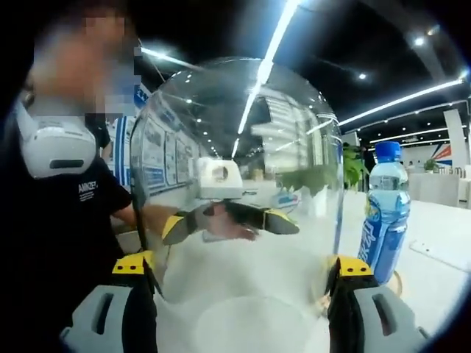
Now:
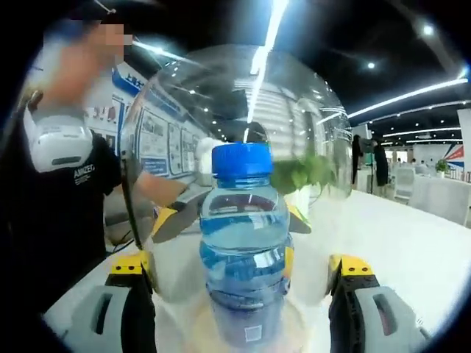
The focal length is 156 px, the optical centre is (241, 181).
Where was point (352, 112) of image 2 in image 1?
[341, 121]
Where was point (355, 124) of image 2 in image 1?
[344, 132]
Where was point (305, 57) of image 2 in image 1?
[301, 70]
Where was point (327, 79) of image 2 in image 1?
[321, 90]
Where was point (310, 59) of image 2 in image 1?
[306, 72]
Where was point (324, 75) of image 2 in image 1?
[316, 86]
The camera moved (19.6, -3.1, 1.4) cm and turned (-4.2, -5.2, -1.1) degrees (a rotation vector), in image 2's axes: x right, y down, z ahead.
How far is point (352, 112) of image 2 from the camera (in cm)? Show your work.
In image 1: (341, 121)
Lens distortion: too large to triangulate
Depth: about 334.2 cm
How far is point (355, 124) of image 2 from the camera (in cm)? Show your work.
In image 1: (344, 132)
Lens distortion: too large to triangulate
Depth: about 367.2 cm
